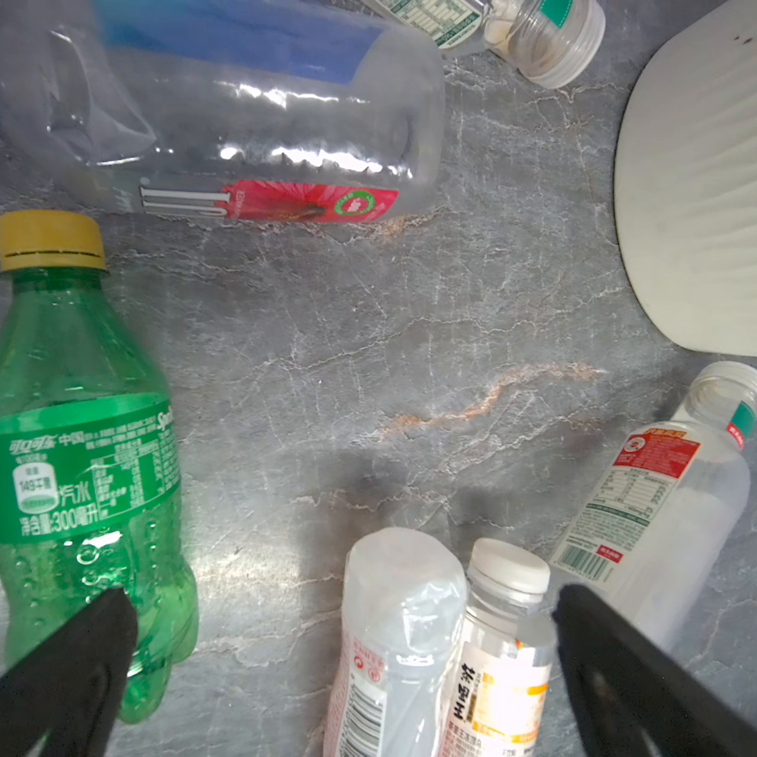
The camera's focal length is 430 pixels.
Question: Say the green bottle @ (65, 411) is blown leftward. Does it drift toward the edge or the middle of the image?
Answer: The edge.

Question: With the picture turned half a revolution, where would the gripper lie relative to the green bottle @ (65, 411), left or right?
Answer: Left.

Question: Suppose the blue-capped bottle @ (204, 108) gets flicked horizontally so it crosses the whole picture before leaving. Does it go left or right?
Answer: Right.

